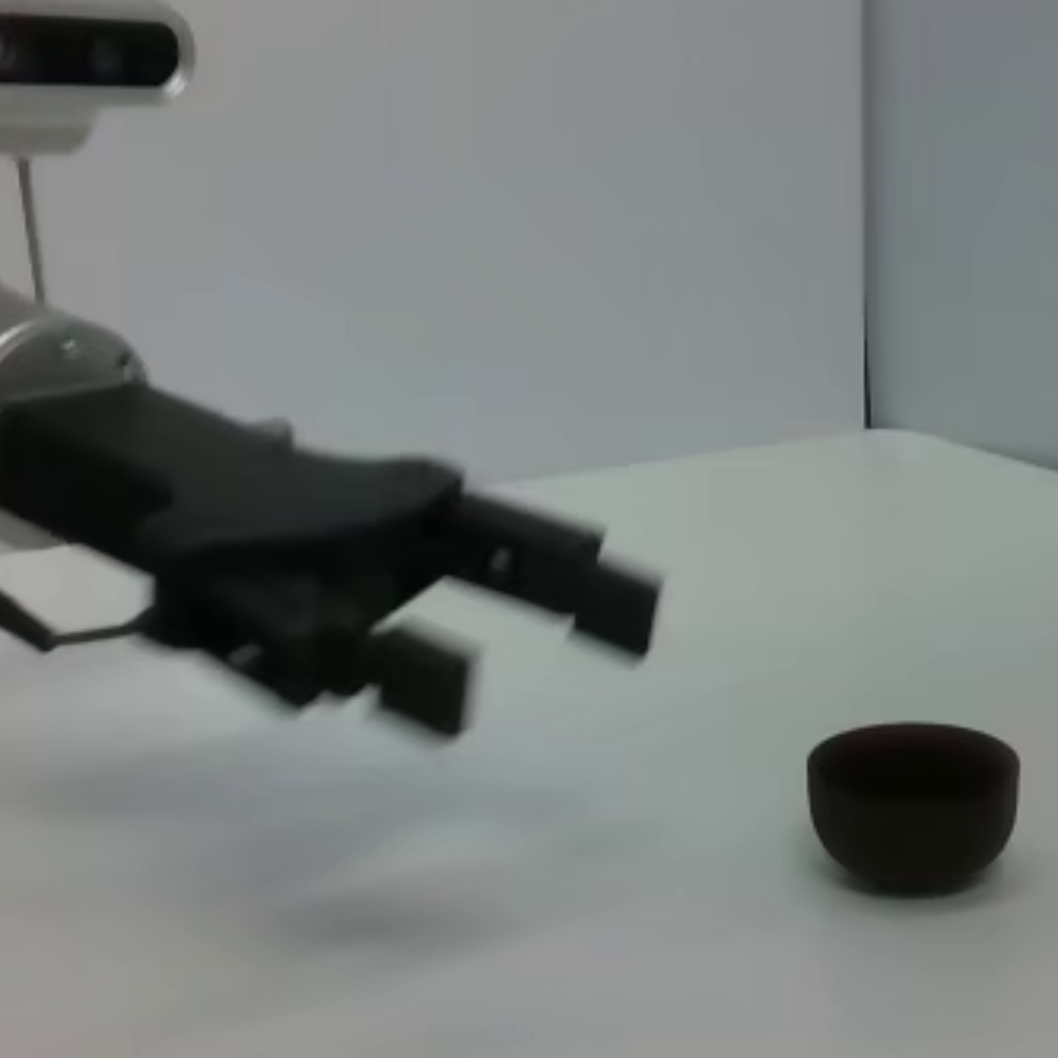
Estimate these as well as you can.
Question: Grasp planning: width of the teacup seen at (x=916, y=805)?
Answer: 4.8 centimeters

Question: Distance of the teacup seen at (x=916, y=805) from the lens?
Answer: 44.4 centimeters

